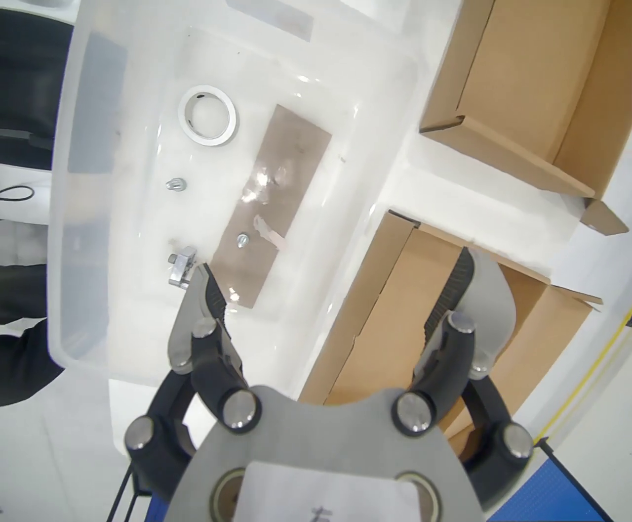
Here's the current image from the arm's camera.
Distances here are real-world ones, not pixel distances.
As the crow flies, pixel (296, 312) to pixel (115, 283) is 21 centimeters.
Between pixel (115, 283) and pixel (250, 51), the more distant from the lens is pixel (115, 283).
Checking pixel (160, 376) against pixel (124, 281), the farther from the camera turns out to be pixel (160, 376).
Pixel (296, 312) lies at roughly 30 centimeters from the camera.
